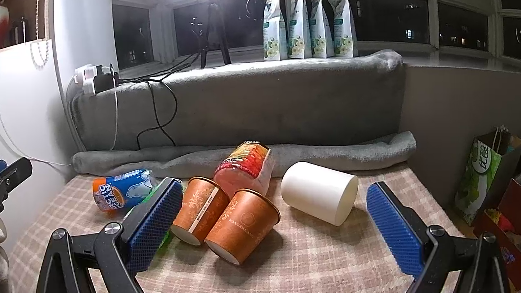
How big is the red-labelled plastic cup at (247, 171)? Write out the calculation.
Real size: about 8.1 cm
Endpoints: (230, 153), (267, 191)
Apparent size = sqrt((267 - 230)^2 + (191 - 153)^2) = 53 px
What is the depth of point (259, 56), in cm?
110.7
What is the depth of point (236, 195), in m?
0.277
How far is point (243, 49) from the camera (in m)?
1.141
